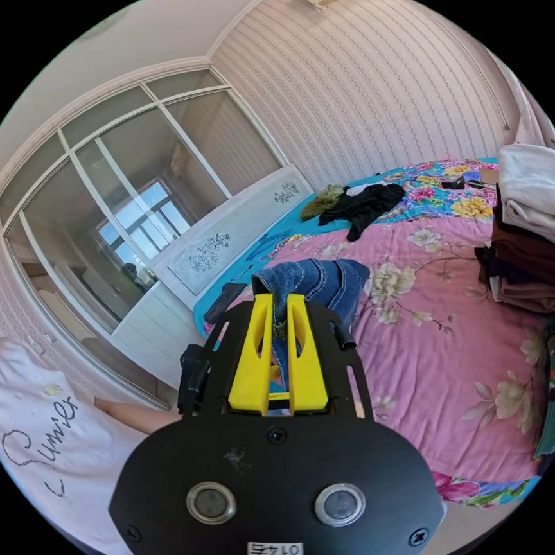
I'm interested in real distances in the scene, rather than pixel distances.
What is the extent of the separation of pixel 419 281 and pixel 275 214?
58.07 inches

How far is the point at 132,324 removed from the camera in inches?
43.67

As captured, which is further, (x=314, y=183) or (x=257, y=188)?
(x=314, y=183)

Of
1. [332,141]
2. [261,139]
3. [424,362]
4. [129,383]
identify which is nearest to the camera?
[424,362]

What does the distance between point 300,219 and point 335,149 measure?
2.808 ft

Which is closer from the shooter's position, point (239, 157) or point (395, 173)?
point (395, 173)

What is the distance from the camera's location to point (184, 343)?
4.305 feet

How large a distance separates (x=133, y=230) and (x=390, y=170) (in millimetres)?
2188

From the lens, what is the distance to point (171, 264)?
1210 mm

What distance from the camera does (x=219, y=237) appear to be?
1.403 metres

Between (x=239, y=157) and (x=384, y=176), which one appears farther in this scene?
(x=239, y=157)

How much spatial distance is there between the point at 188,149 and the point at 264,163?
920 millimetres

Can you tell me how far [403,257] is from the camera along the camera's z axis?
0.507 meters

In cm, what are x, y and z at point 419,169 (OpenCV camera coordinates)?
(105.1, -83.4, 96.8)

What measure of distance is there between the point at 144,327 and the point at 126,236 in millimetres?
714

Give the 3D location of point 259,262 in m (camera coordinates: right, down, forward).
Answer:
(-0.122, -0.105, 1.237)

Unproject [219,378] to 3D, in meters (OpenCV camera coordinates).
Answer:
(-0.023, 0.040, 0.062)

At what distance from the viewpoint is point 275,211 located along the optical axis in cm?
168.0

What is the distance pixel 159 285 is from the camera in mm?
1233

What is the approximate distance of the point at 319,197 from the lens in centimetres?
136.2

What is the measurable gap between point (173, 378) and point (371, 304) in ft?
5.256

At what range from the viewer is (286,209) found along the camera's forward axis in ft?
5.749

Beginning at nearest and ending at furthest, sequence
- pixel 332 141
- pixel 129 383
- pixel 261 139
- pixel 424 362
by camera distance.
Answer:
pixel 424 362 → pixel 129 383 → pixel 332 141 → pixel 261 139
